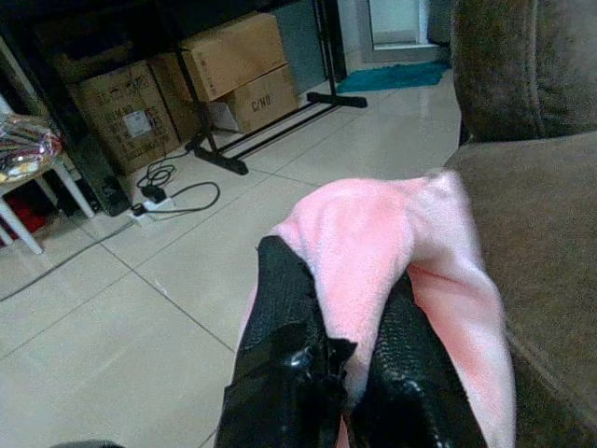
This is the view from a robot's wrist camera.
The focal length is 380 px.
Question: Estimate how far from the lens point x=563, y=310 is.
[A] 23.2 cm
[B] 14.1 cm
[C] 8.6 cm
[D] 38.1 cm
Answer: A

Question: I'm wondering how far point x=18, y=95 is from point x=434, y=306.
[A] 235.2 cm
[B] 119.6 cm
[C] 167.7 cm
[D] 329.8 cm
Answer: C

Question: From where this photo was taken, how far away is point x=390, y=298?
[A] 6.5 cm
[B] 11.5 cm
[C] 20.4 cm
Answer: A

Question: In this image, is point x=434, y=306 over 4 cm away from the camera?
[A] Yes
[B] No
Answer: A

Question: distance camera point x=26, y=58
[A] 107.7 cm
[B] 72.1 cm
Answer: A

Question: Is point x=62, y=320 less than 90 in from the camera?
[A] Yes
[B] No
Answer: A

